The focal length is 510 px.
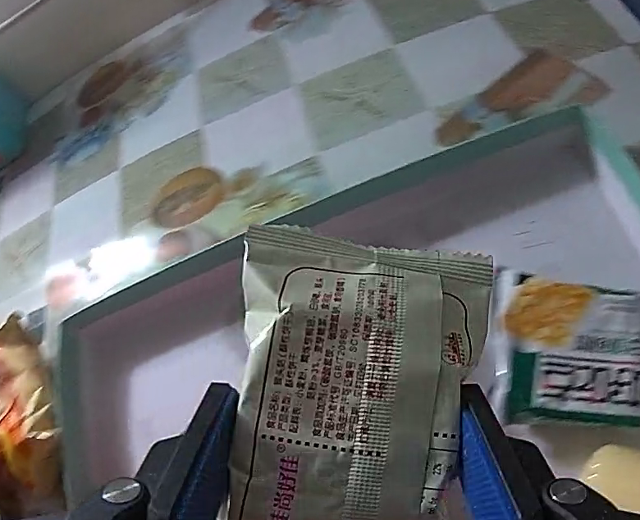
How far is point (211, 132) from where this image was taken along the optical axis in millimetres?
313

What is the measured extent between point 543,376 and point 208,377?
0.509 feet

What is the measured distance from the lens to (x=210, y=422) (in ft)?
0.322

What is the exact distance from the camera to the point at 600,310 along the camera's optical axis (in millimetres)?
169

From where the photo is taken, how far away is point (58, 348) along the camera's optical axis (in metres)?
0.241

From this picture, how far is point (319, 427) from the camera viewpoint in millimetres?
104

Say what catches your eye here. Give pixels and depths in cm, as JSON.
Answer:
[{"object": "grey-green snack pouch", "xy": [354, 397], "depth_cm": 10.6}, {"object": "yellow jelly cup", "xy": [633, 474], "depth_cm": 14.0}, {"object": "green-and-white packet", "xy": [585, 350], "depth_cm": 16.6}]

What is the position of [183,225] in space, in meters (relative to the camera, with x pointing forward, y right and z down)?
(0.289, -0.080, -0.020)

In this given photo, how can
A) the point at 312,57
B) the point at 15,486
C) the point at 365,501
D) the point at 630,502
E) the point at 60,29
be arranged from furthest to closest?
the point at 60,29
the point at 312,57
the point at 15,486
the point at 630,502
the point at 365,501

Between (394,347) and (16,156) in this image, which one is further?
(16,156)

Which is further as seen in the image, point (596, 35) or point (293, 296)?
point (596, 35)

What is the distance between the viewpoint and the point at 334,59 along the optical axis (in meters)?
0.305

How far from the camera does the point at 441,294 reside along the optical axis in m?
0.118

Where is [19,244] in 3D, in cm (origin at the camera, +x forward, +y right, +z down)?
(33.9, -23.2, -1.2)

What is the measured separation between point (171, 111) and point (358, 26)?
0.466 ft

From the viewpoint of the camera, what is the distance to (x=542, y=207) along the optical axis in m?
0.222

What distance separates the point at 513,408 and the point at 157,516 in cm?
13.4

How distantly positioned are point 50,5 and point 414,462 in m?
0.436
